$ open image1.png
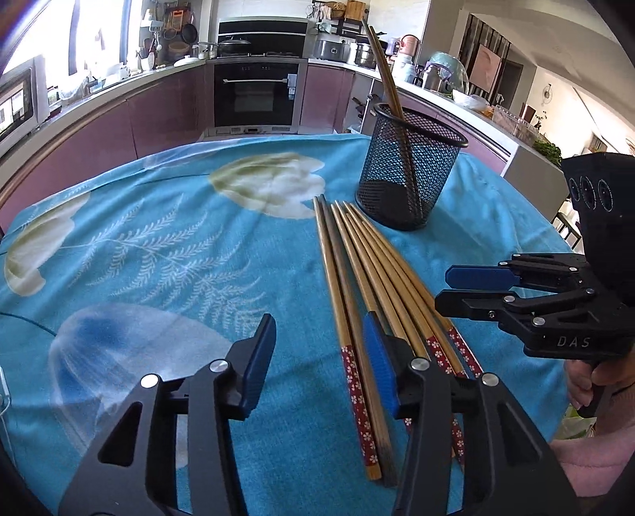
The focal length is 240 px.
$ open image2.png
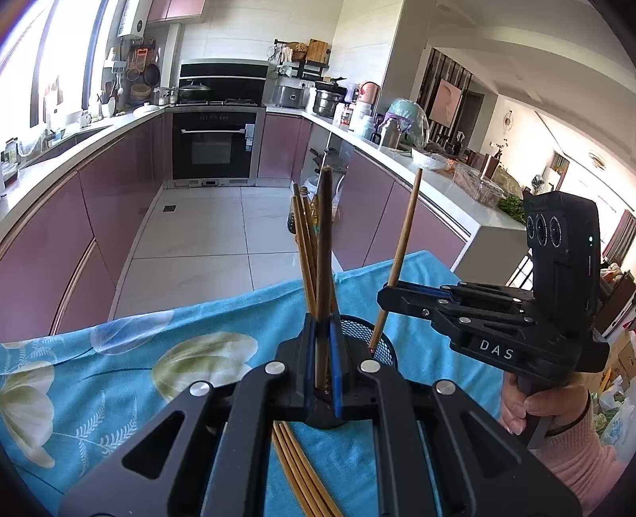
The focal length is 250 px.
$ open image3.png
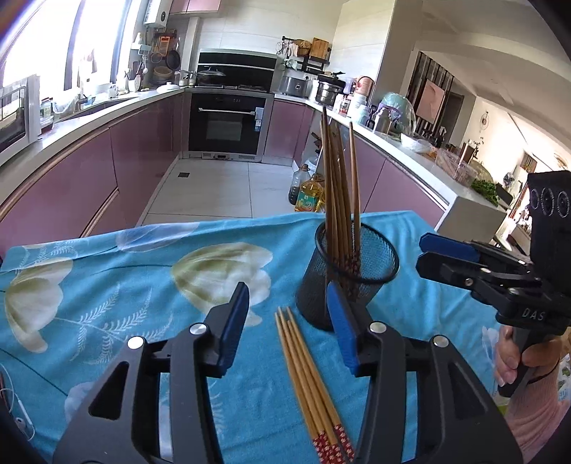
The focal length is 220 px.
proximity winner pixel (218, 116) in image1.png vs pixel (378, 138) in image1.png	Pixel (378, 138) in image1.png.
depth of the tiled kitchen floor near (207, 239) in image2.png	153.8 cm.
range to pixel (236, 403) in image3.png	14.8 cm.
